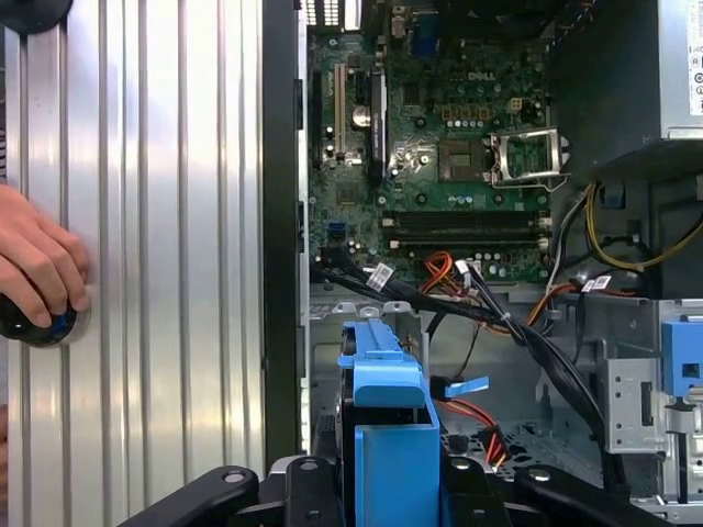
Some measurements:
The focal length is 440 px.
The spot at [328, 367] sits 0.431 m from the camera.
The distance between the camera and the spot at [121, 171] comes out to 0.433 m.
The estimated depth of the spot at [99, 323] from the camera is 0.432 m.
